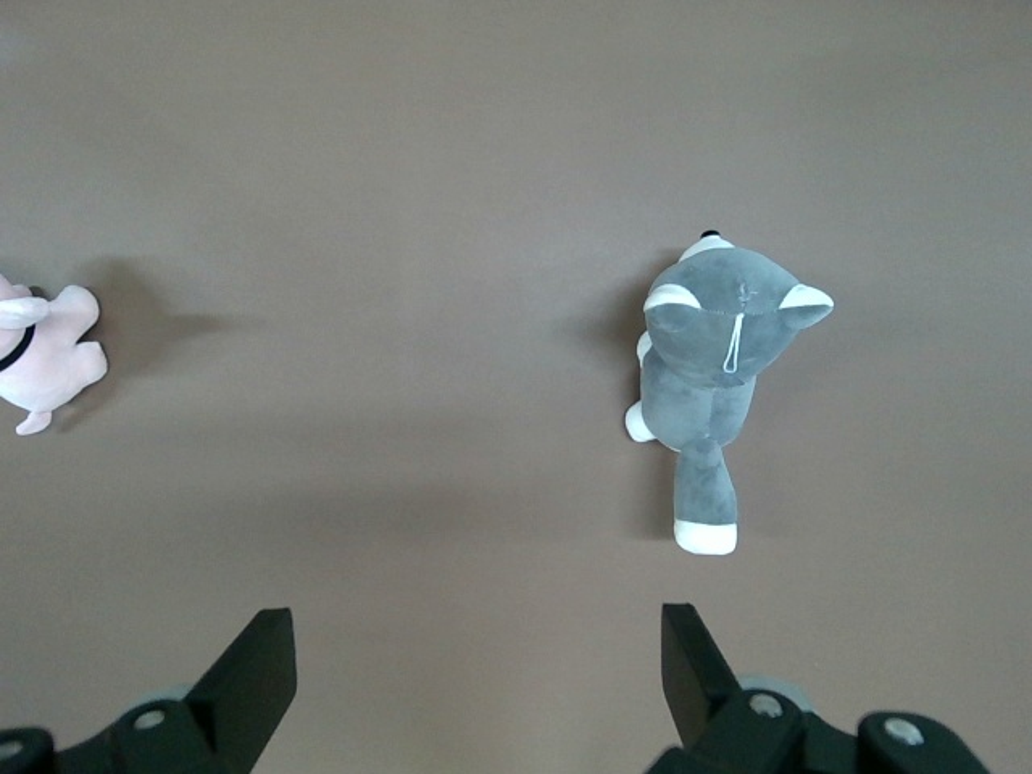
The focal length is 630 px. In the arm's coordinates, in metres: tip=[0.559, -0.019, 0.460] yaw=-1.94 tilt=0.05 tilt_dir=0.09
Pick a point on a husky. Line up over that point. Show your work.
Husky: pixel (711, 382)
Going straight down, the gripper lands at: (515, 417)
Gap right in the picture ≈ 0.161 m
Gap up in the picture ≈ 0.039 m
Picture right, in the arm's axes = (cos(yaw), sin(yaw)) = (cos(-1.94), sin(-1.94)) = (-0.361, -0.933)
Picture up, in the arm's axes = (-sin(yaw), cos(yaw)) = (0.933, -0.361)
Move = gap right × picture right + gap up × picture up = 0.161 × (-0.361, -0.933) + 0.039 × (0.933, -0.361) = (-0.022, -0.164) m
Goal = tip + move = (0.559, -0.019) + (-0.022, -0.164) = (0.537, -0.183) m
Length of the move = √((-0.022)² + (-0.164)²) = 0.165 m
Lined up before the move (within 0.02 m)? 0.165 ≥ 0.02, so no
